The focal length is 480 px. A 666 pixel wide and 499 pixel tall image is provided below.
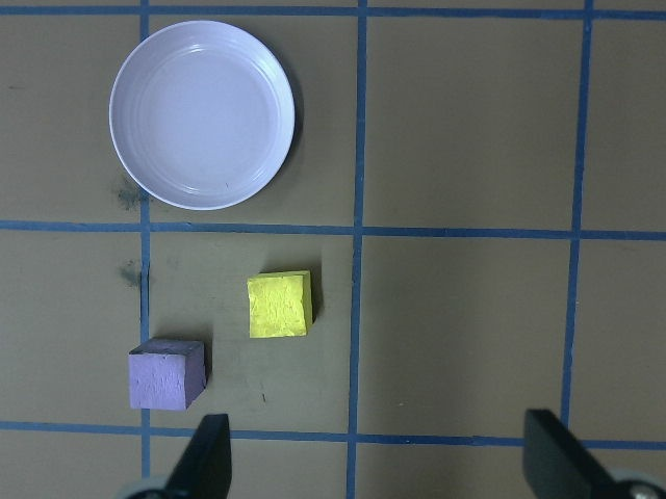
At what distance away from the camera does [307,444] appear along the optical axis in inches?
21.89

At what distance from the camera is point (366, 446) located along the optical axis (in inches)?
21.83

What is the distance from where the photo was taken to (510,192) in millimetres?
532

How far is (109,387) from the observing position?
0.559 metres

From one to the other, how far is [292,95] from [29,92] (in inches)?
11.75

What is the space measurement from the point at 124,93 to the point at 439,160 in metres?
0.350

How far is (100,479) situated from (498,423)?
47.1 centimetres

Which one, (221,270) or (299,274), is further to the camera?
(221,270)

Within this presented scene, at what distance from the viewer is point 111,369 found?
55.7 centimetres

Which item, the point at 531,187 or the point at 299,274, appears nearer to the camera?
the point at 299,274

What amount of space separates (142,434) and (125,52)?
0.437m

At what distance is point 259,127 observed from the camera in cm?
53.2

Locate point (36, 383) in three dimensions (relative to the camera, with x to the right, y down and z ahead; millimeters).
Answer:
(-353, 160, 561)

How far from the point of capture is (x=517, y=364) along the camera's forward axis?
1.785 feet

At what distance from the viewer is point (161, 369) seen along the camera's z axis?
0.495 meters

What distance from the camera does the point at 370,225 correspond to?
1.767 feet

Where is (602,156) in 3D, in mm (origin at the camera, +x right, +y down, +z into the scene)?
(289, -99, 527)

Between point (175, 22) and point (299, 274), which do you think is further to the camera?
point (175, 22)

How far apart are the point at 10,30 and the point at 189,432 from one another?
0.501 meters

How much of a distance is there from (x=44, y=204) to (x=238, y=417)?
331 millimetres

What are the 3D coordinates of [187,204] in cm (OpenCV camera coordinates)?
(-16.3, -4.6, 52.1)
